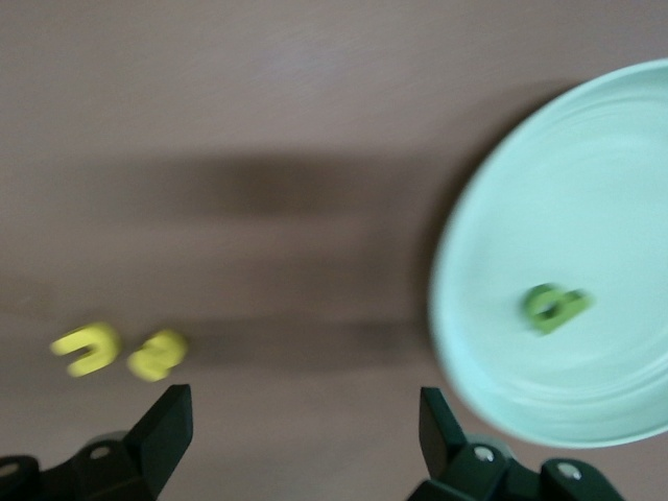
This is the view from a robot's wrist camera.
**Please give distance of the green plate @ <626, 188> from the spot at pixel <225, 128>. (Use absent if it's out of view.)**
About 0.199 m.

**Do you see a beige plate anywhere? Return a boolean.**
False

